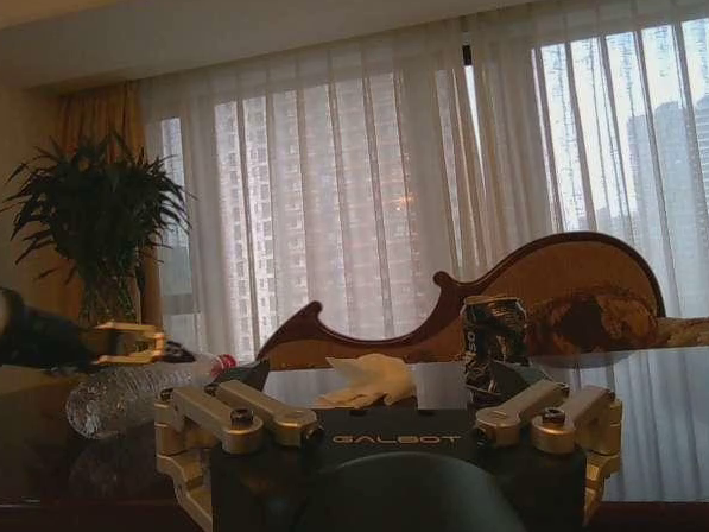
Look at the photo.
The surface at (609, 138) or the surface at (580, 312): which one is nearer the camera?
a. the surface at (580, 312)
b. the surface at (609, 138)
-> a. the surface at (580, 312)
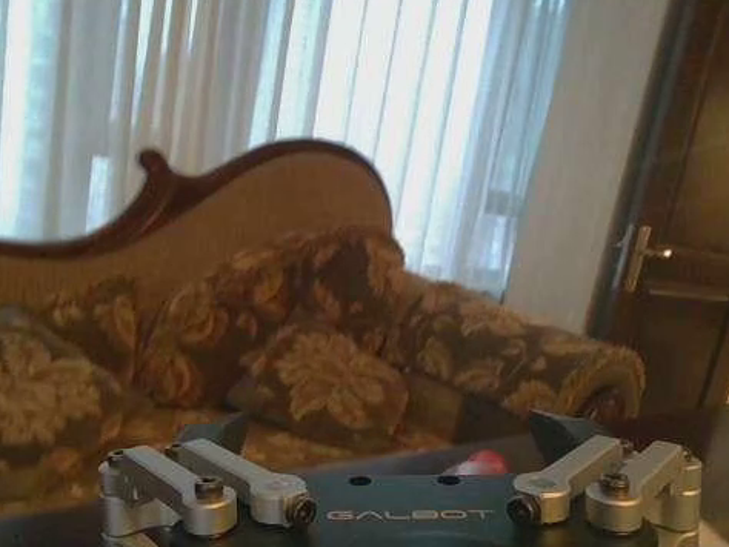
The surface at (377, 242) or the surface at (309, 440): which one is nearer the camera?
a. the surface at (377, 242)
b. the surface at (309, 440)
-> b. the surface at (309, 440)
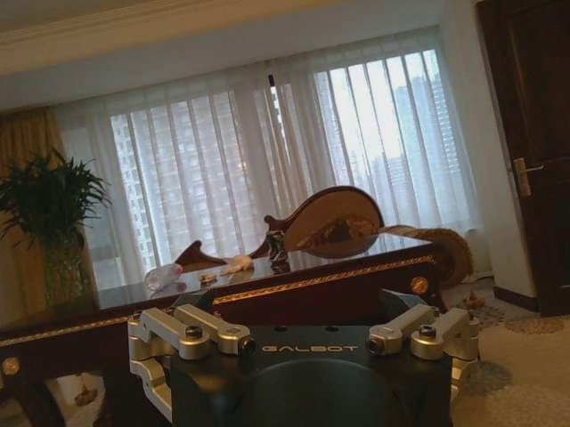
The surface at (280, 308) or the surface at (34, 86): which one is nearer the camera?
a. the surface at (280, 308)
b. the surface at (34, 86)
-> a. the surface at (280, 308)
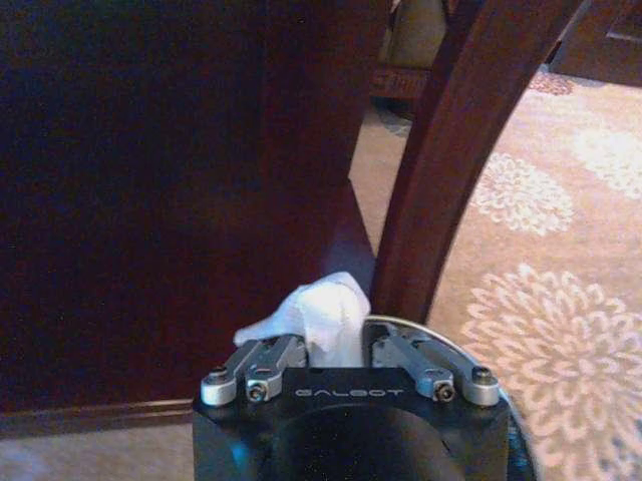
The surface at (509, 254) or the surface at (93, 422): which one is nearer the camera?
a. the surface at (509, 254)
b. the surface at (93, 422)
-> b. the surface at (93, 422)
